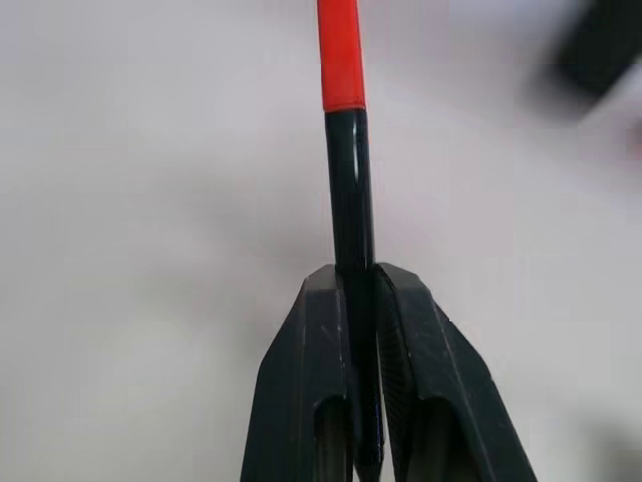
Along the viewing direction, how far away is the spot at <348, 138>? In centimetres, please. The depth is 9.2cm.
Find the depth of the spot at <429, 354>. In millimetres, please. The depth is 63mm.
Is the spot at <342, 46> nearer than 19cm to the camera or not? yes
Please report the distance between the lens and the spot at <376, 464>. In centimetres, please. Looks like 8.6cm.
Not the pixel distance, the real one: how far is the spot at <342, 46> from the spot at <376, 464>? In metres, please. 0.095m or so.
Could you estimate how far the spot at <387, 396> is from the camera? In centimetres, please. 7.5cm or so.
